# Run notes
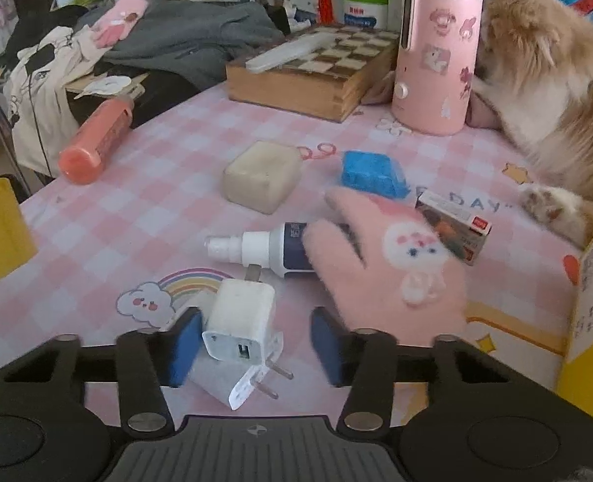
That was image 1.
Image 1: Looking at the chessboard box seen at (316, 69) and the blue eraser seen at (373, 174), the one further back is the chessboard box.
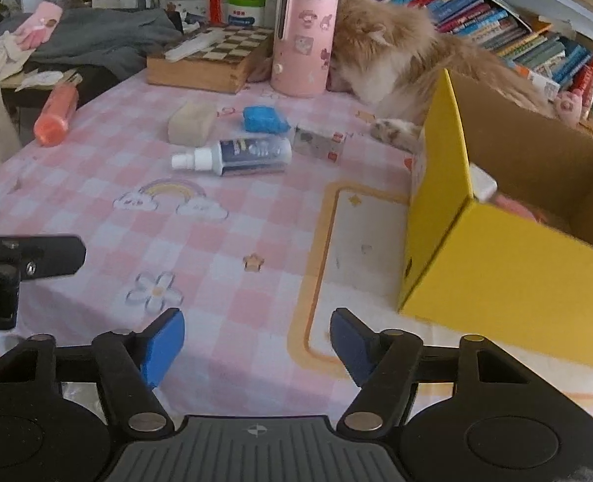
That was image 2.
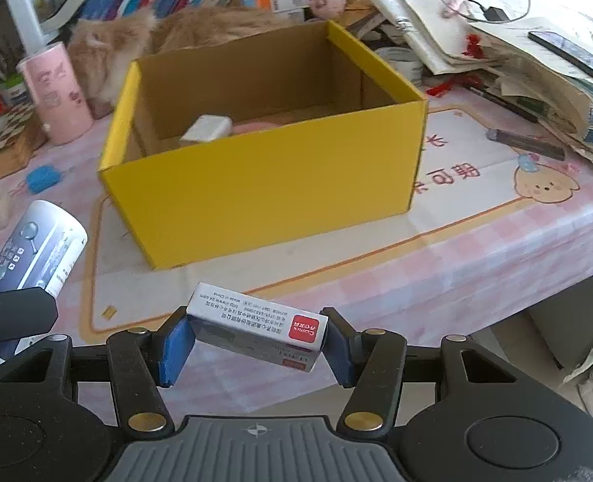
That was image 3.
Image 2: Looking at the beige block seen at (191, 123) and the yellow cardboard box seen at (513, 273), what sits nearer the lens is the yellow cardboard box.
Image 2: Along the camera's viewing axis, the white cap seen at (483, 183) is 34.4 cm out.
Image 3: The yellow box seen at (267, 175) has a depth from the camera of 25.3 cm.
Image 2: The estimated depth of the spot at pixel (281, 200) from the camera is 33.3 cm.
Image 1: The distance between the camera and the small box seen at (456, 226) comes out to 22.4 cm.
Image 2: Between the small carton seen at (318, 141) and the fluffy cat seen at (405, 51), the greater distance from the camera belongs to the fluffy cat.
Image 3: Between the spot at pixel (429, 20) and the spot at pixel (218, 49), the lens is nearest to the spot at pixel (218, 49).
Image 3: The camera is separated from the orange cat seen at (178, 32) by 48.6 cm.
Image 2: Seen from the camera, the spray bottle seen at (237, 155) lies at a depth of 33.1 cm.
